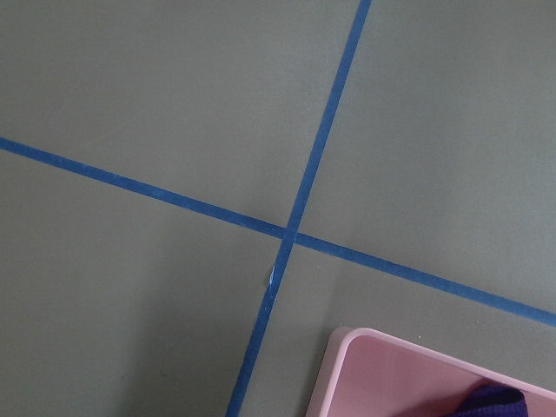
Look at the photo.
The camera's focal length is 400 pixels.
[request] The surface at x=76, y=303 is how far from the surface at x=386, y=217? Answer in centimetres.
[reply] 27.1
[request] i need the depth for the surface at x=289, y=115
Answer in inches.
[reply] 14.3
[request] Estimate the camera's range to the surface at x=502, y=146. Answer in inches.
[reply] 14.1
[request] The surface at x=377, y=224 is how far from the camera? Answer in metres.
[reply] 0.346
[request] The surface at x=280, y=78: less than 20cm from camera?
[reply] No.
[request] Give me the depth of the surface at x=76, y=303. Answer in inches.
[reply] 13.2
